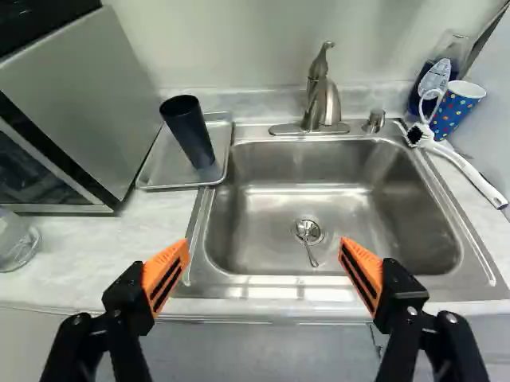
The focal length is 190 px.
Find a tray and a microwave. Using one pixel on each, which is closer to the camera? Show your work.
Tray: pixel (167, 169), depth ≈ 54.7 cm
Microwave: pixel (80, 122), depth ≈ 34.9 cm
Depths: 34.9 < 54.7
Closer to the camera: microwave
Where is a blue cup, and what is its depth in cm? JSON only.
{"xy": [463, 95], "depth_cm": 44.2}
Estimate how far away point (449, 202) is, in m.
0.44
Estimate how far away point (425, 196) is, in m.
0.47
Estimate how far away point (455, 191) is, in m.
0.46
